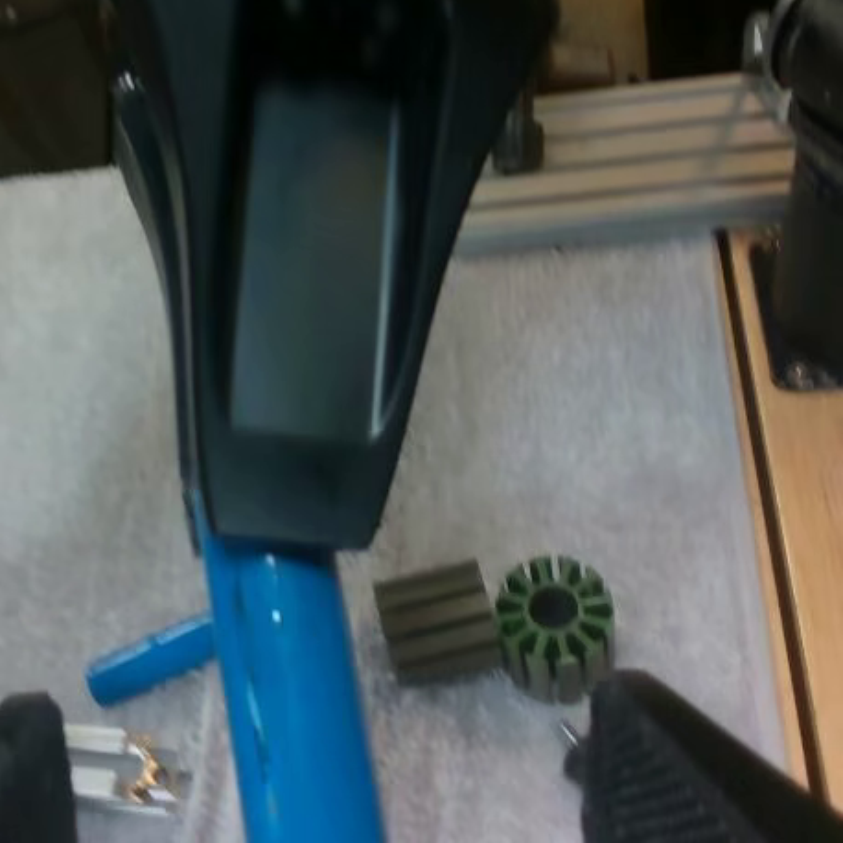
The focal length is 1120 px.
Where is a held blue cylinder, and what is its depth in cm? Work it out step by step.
Position in the image: (286, 685)
Endpoints: (227, 702), (356, 681)
Size in pixels = √((356 - 227)² + (702 - 681)²) = 131 px
Actual size ≈ 1.7 cm
Depth = focal length · actual size / size in pixels = 1120 · 1.7 / 131 = 14.5 cm
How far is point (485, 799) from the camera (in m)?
0.398
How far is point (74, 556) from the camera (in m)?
0.497
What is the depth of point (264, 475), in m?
0.142
